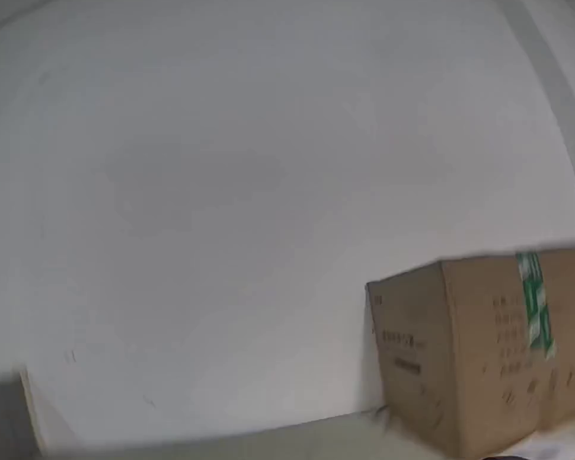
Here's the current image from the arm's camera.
<question>ok so the spot at pixel column 257, row 316 and the spot at pixel column 219, row 128, which one is further away from the camera in this shot</question>
<answer>The spot at pixel column 219, row 128.</answer>
<question>ok so the spot at pixel column 469, row 130 and the spot at pixel column 186, row 280, which one is further away from the camera in this shot</question>
<answer>The spot at pixel column 469, row 130.</answer>
<question>ok so the spot at pixel column 323, row 160 and the spot at pixel column 517, row 383, which one is further away from the camera in this shot</question>
<answer>The spot at pixel column 323, row 160.</answer>
